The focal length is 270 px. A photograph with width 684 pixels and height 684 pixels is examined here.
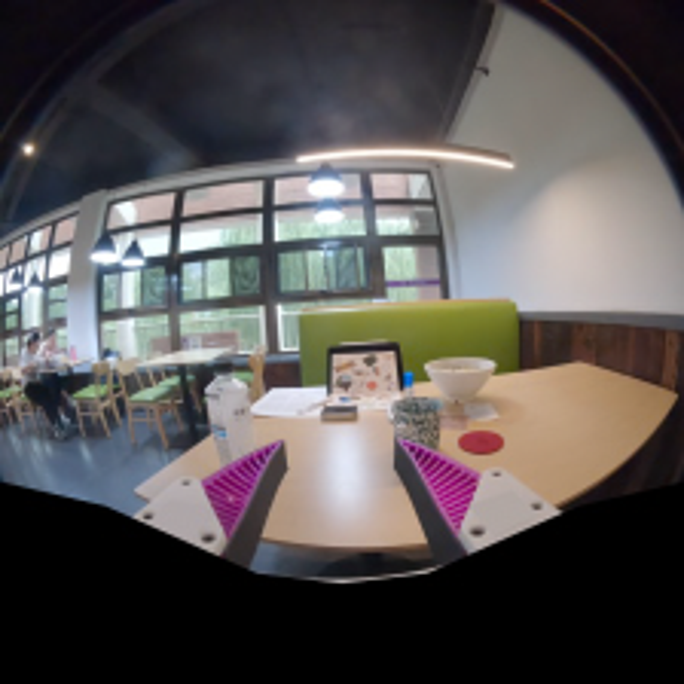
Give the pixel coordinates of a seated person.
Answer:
[53,377]

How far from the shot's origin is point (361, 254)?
11.109 ft

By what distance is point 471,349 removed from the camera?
4.709ft

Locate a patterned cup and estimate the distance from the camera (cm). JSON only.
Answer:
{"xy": [416, 416], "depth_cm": 40.3}

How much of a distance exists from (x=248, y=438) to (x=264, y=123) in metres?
3.153

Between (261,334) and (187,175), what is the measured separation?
2.440m

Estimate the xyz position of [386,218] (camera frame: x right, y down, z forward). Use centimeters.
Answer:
(58.5, -167.5, 336.4)

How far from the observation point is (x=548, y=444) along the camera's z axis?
347 millimetres

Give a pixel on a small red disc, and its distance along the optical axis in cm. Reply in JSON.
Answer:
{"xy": [480, 444], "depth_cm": 41.6}

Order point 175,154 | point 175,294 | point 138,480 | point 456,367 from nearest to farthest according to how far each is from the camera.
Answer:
point 456,367 < point 138,480 < point 175,154 < point 175,294

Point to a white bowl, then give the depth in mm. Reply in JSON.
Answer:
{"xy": [462, 380], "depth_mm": 617}

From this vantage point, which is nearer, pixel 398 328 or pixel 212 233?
pixel 398 328

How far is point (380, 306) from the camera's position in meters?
1.470

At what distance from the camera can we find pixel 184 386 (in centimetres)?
200.5

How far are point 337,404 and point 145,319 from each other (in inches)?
133.26

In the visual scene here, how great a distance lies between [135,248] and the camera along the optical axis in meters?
2.051

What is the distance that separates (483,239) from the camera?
2308mm

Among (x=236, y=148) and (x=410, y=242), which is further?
(x=410, y=242)

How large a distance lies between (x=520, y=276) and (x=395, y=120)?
226.1 centimetres

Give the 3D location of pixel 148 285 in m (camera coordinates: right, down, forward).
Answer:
(-2.601, -0.731, 2.780)

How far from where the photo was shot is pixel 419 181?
3.335 m

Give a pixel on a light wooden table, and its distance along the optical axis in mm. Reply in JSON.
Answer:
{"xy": [343, 505], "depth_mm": 299}

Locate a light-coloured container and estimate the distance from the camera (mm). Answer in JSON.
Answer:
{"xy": [227, 419], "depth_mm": 332}
